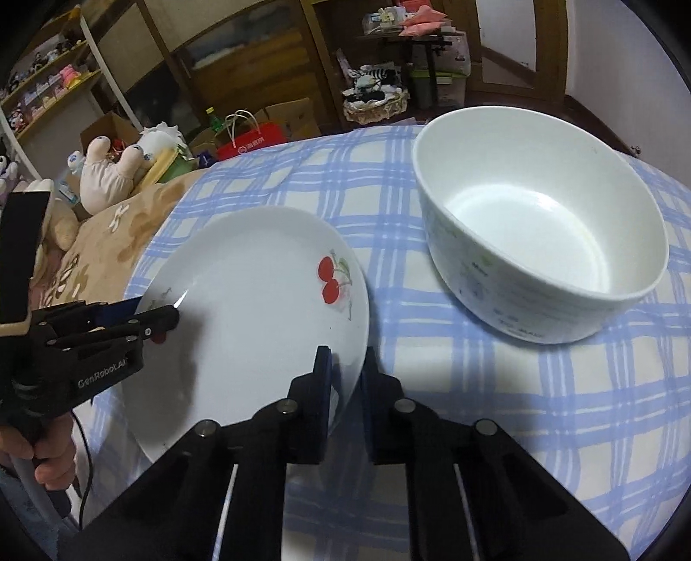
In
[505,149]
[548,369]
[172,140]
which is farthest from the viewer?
[172,140]

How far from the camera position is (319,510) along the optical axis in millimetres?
95

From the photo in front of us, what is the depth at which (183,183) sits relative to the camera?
1.028 ft

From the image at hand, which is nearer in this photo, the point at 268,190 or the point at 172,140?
the point at 268,190

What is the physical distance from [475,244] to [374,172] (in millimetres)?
141

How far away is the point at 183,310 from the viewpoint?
18.4 cm

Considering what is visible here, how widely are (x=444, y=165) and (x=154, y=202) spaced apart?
0.405m

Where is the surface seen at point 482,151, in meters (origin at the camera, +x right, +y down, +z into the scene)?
(0.090, -0.089, 0.142)

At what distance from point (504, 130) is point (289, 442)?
0.668ft

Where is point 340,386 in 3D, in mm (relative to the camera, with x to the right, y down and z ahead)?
(-2, 45, 114)

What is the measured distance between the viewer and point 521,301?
8.2cm

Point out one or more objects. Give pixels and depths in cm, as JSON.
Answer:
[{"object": "big bowl", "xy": [544, 241], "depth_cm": 13.5}]

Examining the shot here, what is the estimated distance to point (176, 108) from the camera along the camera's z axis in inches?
43.14

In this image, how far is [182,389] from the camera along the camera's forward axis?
15.3 centimetres

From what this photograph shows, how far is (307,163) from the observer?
22.7 cm

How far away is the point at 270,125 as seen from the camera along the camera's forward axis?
0.751 m

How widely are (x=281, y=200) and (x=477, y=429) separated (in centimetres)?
21.0

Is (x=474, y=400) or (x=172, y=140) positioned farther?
(x=172, y=140)
